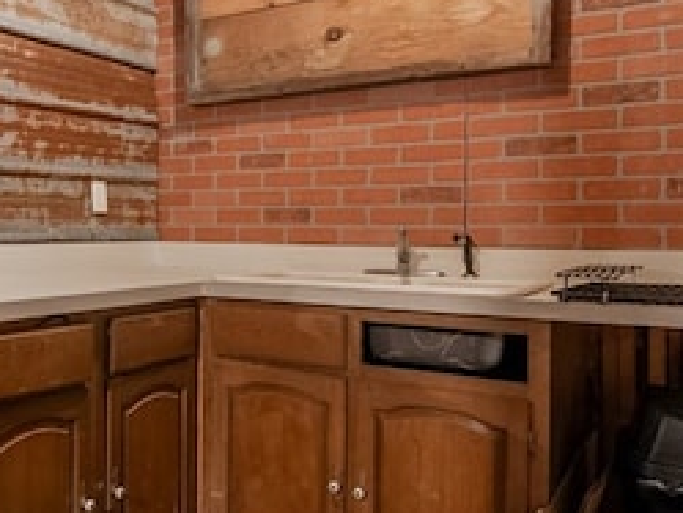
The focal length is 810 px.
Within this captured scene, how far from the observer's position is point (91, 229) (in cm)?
269

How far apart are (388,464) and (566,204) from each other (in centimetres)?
93

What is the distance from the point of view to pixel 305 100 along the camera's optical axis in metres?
2.80

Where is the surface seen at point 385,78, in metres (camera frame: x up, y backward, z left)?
(0.57, -2.65, -0.12)

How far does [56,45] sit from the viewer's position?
249 centimetres

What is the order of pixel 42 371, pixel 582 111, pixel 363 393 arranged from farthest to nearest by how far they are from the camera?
pixel 582 111 > pixel 363 393 > pixel 42 371

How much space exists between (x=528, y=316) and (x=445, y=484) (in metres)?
0.45

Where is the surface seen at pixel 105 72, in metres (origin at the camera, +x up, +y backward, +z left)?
(0.66, -2.74, 0.84)

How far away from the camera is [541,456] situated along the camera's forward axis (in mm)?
1973

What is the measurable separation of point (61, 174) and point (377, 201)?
104 cm

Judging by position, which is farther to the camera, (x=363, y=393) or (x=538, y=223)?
(x=538, y=223)

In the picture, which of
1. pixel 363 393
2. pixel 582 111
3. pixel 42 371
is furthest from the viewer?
pixel 582 111

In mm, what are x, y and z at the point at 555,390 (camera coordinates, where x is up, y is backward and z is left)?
(-296, -1998, -452)

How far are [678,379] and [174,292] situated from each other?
55.7 inches

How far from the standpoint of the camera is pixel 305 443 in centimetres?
220

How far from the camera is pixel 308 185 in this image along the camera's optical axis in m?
2.80

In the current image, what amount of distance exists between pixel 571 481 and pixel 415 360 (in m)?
0.46

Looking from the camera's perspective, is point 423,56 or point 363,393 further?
point 423,56

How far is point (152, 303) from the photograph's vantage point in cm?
211

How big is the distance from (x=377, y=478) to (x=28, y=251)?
1.24 metres

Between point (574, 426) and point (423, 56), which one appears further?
point (423, 56)

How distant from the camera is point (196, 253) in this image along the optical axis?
299cm

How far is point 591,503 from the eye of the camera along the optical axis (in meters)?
2.08
